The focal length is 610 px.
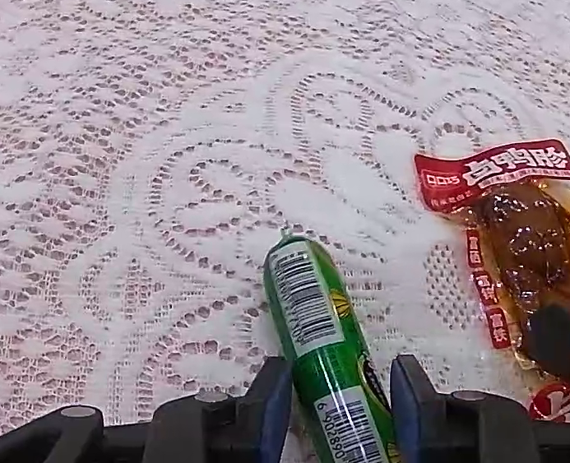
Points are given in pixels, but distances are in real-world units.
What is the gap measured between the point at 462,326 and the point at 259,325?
0.068 meters

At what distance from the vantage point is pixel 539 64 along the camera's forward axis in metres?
0.304

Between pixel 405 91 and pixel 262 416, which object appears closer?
pixel 262 416

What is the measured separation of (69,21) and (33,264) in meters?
0.133

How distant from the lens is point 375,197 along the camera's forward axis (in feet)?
0.745

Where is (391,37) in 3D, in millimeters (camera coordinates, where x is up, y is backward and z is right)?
(97, -292, 52)

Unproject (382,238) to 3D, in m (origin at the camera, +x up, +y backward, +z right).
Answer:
(-0.002, -0.216, 0.035)

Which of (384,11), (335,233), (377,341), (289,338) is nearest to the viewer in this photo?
(289,338)

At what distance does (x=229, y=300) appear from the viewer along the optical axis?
0.193 m

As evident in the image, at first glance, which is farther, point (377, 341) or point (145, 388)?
point (377, 341)

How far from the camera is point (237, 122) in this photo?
0.241 metres

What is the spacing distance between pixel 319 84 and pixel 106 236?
117 mm

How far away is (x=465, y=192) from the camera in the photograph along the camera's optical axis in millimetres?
227

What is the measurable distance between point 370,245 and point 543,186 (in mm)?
71

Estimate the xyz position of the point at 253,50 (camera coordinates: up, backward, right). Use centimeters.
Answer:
(8.2, -27.1, -1.5)

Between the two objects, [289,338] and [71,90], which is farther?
[71,90]

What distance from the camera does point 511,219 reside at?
210mm

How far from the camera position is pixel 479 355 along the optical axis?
0.193 metres

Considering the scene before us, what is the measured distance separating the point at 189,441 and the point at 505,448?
1.84 inches

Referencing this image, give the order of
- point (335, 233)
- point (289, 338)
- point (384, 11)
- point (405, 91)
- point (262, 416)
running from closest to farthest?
point (262, 416) < point (289, 338) < point (335, 233) < point (405, 91) < point (384, 11)

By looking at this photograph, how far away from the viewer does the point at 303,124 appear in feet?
0.804

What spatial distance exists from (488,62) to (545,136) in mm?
55

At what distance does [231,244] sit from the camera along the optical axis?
8.08 inches
